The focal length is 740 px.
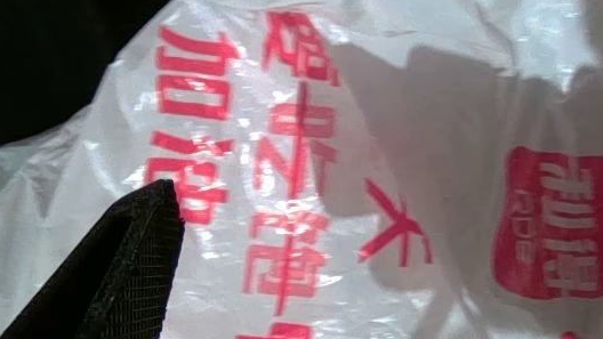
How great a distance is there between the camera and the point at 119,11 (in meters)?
0.349

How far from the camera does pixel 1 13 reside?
12.09 inches

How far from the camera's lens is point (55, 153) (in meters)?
0.266

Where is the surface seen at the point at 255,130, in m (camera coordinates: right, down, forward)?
(-0.012, -0.010, 0.199)

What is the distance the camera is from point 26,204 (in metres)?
0.265

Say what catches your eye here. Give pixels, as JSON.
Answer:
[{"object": "printed bag", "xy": [399, 277]}]

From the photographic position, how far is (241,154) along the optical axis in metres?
0.199

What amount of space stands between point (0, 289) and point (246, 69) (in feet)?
0.409

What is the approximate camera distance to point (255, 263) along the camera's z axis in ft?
0.651

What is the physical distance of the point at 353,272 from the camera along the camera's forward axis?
196 millimetres

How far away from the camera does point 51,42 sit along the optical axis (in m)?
0.329

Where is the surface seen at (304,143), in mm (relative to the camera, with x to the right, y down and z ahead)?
(1, -6, 197)
